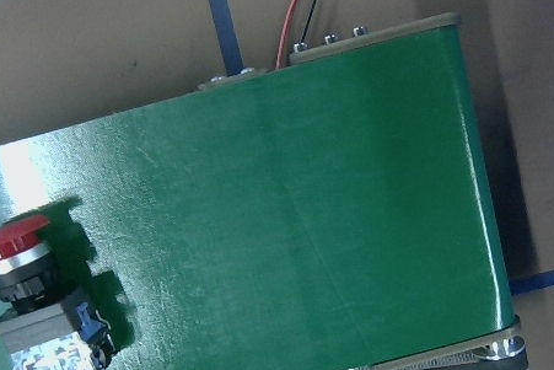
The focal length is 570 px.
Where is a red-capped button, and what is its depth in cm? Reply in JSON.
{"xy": [12, 239], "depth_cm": 25.2}
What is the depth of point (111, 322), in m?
0.28
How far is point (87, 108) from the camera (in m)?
0.33
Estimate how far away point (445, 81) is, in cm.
26.5
